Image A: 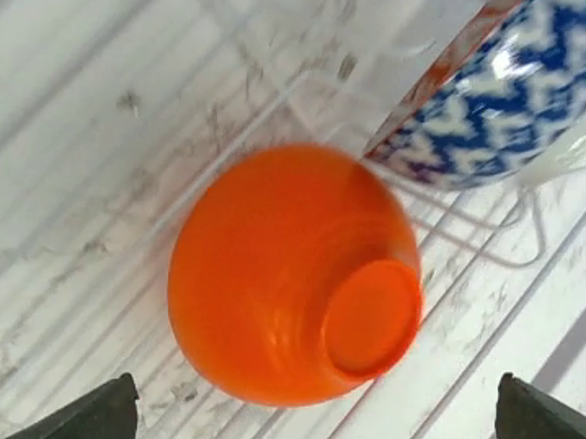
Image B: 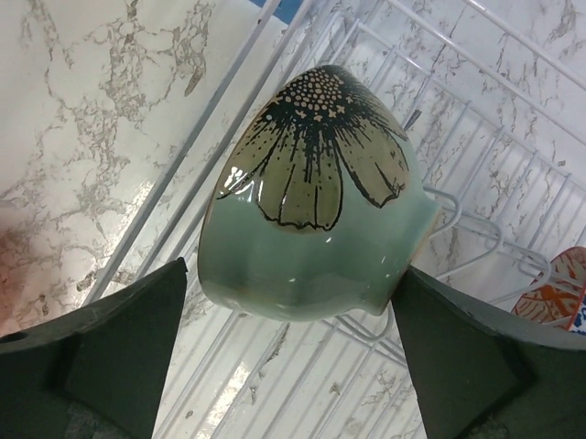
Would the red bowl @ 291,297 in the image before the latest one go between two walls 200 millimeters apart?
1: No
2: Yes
2
